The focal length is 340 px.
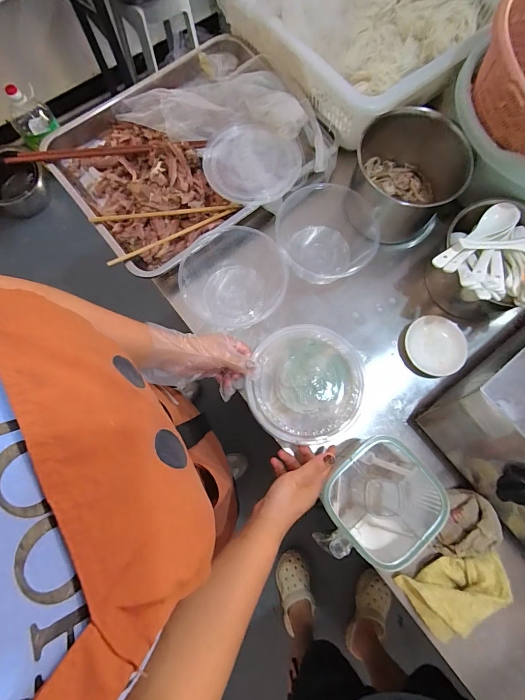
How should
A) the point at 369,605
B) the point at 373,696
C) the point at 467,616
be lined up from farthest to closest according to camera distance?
the point at 369,605
the point at 373,696
the point at 467,616

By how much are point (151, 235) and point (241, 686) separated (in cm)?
172.1

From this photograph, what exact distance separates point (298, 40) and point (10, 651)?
0.75m

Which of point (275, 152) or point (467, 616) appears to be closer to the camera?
point (467, 616)

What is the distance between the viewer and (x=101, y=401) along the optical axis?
21.9 cm

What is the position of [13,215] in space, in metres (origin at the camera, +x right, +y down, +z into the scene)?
(-1.078, -0.582, 1.470)

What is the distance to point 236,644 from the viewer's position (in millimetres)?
314

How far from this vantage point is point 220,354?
444 millimetres

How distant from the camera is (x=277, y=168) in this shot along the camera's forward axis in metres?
0.58

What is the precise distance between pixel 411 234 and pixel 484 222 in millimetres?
109

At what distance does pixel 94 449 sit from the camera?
0.20m

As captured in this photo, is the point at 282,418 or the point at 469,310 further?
the point at 469,310

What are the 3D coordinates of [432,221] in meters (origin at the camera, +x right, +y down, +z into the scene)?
(0.300, -0.227, 0.597)

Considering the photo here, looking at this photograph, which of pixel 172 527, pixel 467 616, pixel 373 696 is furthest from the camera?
pixel 373 696

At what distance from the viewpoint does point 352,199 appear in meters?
0.59

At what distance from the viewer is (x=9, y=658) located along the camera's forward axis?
0.435ft

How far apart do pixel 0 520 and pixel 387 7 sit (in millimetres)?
896

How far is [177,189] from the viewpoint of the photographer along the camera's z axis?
583mm

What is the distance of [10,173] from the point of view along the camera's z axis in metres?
1.48

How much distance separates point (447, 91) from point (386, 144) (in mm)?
266

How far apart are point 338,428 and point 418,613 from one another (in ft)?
0.90

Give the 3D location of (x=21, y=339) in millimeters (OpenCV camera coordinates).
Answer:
(-139, -6, 196)
